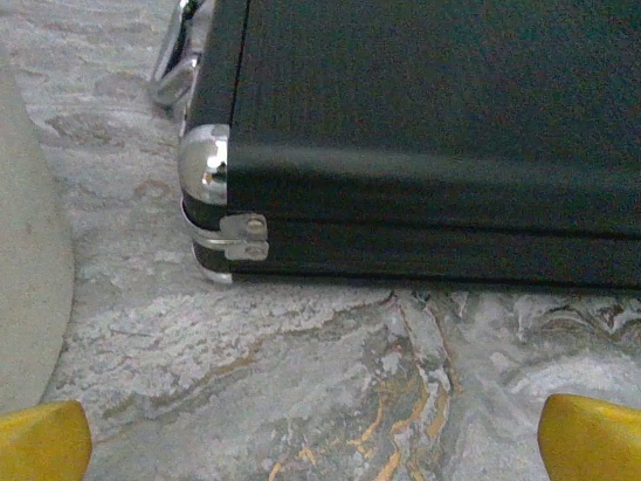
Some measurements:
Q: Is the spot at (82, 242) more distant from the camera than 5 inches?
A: yes
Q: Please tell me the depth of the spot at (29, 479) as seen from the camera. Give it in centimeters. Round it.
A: Looks like 7 centimeters.
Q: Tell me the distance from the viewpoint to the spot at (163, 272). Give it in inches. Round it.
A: Roughly 7 inches from the viewpoint.
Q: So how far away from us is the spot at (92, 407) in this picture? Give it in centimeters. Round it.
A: Roughly 14 centimeters from the viewpoint.
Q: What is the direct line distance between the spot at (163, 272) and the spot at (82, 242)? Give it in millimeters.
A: Around 34 millimeters, point to point.
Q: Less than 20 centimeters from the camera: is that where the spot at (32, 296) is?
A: yes
